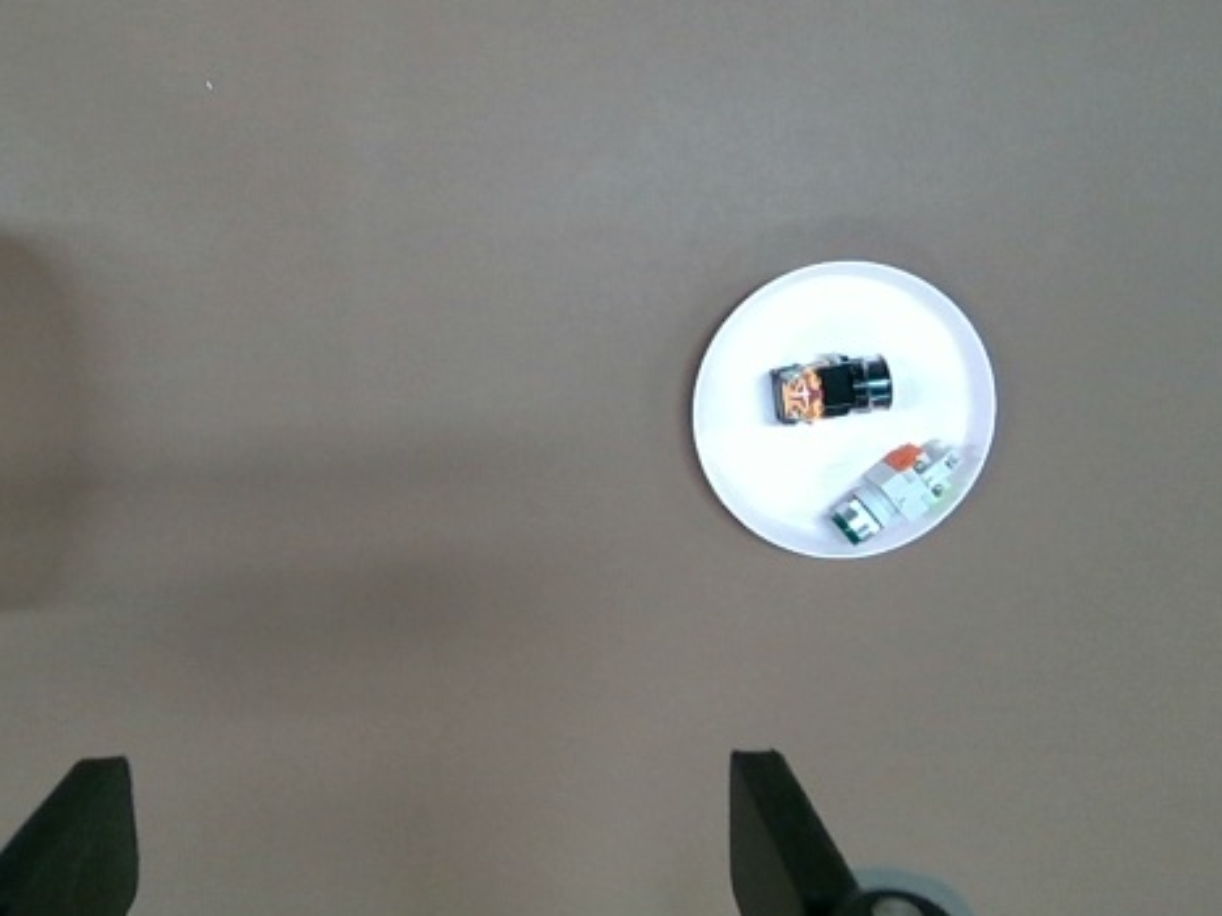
1. Along the viewing direction, how far away is the white plate, in cm? Return JSON.
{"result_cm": 64.2}
2. Does the white plate fit in 30 centimetres of space side to side? Return JSON.
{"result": true}
